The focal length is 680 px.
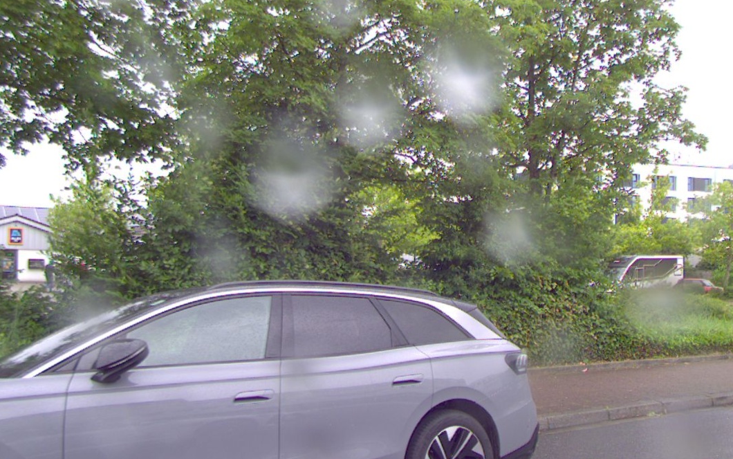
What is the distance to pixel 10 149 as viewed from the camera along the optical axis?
1229 centimetres

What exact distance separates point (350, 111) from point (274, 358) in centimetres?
669

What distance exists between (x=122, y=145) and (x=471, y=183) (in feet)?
18.3

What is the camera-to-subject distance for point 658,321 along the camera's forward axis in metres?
13.7

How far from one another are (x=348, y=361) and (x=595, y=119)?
12757mm

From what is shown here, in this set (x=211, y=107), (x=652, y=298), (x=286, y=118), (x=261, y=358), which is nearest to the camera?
(x=261, y=358)

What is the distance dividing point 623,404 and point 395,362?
5.20 m

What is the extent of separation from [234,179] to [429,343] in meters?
4.70

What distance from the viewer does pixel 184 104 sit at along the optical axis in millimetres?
9802

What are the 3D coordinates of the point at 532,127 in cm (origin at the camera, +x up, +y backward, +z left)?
(188, -1336, -321)

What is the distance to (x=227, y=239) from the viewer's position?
862cm

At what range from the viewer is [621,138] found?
40.8 ft

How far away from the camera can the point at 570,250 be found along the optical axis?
12.3m

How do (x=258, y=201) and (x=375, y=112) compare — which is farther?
(x=375, y=112)

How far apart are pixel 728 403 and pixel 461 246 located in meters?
4.36

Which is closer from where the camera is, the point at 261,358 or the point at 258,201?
the point at 261,358

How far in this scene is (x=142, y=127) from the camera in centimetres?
948

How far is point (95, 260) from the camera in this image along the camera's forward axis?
8364mm

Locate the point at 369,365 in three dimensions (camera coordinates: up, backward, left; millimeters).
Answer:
(-813, -4204, -20)

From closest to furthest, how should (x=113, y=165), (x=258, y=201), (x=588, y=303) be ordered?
(x=113, y=165)
(x=258, y=201)
(x=588, y=303)

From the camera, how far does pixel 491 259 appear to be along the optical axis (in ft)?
35.7

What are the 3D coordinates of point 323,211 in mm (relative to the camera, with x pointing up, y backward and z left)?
(228, -9120, 579)

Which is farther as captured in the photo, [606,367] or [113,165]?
[606,367]
